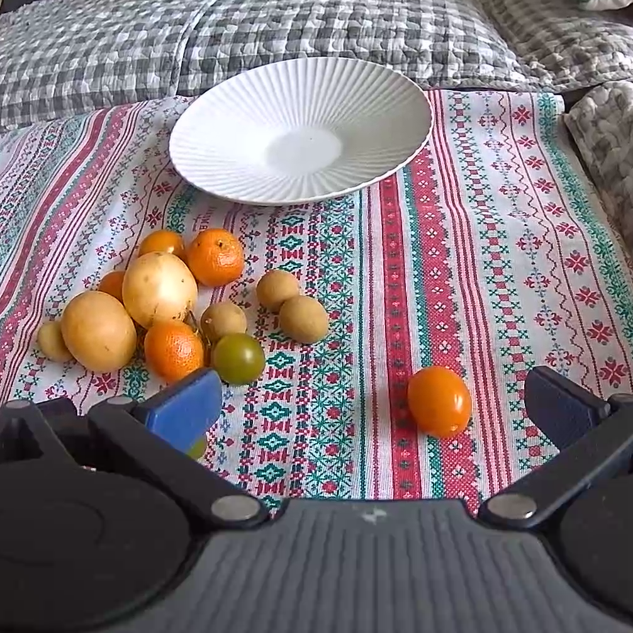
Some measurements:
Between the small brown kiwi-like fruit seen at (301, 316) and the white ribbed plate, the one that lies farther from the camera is the white ribbed plate.
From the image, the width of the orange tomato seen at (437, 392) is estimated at 30 millimeters.
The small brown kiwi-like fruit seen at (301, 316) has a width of 28 millimeters.
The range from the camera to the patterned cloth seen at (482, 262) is 300 millimeters.
